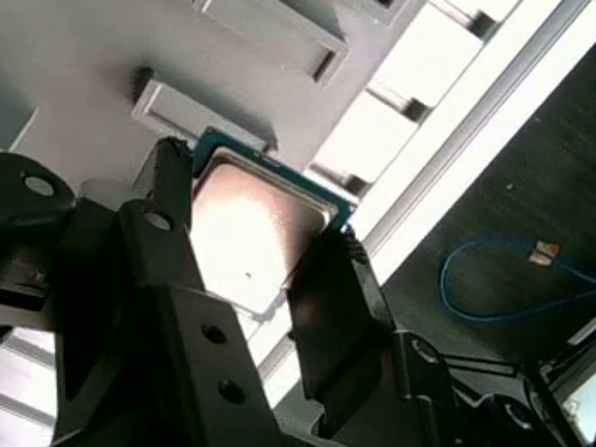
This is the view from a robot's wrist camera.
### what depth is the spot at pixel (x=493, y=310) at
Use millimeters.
1424

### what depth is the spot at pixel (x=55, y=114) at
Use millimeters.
267

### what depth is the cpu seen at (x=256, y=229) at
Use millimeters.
151

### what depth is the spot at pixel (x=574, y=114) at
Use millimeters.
1235

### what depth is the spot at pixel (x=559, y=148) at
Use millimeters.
1262

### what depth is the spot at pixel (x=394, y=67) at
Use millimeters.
281

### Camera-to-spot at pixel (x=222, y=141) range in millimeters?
142

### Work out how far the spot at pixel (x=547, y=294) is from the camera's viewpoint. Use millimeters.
1413

